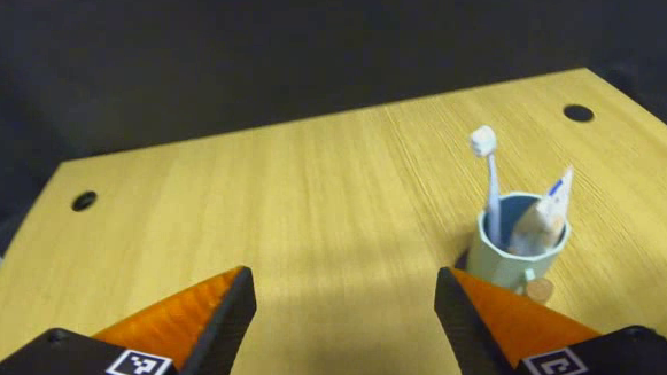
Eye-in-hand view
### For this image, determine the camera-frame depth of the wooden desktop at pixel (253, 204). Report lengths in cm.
43.5 centimetres

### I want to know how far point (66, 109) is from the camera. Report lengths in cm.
41.7 centimetres

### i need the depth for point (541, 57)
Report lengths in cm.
42.1 centimetres

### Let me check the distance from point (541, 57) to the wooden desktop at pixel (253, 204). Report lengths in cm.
44.5 centimetres

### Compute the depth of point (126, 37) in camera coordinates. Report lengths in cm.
34.7 centimetres

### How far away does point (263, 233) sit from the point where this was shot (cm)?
40.2 centimetres

